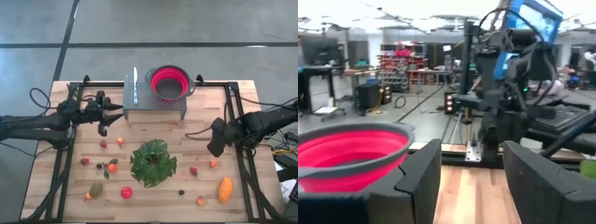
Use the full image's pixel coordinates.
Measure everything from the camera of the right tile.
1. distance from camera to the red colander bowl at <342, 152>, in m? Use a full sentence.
The distance from the camera to the red colander bowl at <342, 152> is 0.41 metres.
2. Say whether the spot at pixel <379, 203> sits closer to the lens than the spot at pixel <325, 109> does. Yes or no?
yes
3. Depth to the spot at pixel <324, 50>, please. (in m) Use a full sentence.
The picture puts the spot at pixel <324, 50> at a depth of 3.75 metres.
